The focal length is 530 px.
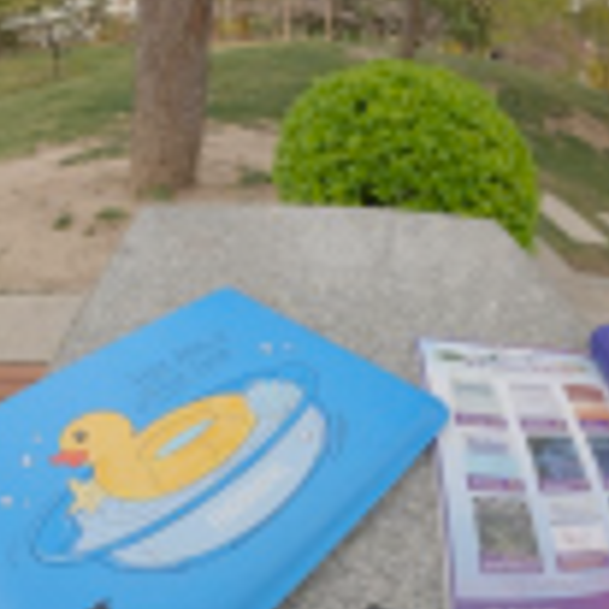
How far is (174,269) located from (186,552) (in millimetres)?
403

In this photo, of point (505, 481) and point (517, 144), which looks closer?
point (505, 481)

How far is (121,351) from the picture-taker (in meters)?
0.382

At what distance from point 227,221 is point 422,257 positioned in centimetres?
27.9

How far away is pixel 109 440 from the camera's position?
301mm

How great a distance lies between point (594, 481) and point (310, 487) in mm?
226

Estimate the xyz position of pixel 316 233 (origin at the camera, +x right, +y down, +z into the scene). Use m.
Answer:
(0.018, -0.099, 0.713)

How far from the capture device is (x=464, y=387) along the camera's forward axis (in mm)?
424

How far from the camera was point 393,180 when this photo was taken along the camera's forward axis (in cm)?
159.8

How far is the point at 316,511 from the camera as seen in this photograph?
27.5 cm

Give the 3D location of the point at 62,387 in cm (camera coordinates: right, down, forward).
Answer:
(-17.3, 5.7, 33.8)

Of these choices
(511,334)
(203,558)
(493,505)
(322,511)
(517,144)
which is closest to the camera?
(203,558)

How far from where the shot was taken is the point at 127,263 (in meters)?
0.602

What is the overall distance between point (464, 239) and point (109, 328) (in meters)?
0.521

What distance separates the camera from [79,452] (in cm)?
28.9

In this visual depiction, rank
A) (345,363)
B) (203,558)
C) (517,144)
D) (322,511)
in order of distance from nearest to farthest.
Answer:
(203,558), (322,511), (345,363), (517,144)

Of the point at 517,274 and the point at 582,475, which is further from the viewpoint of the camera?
the point at 517,274

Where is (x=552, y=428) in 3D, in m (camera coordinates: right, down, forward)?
(0.208, 0.093, 0.382)

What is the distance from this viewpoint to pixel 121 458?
0.289 meters

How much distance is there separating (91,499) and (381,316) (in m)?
0.346

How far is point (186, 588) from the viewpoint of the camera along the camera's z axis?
0.222 meters

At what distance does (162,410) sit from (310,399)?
0.102 meters

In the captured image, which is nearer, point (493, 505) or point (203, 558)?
point (203, 558)
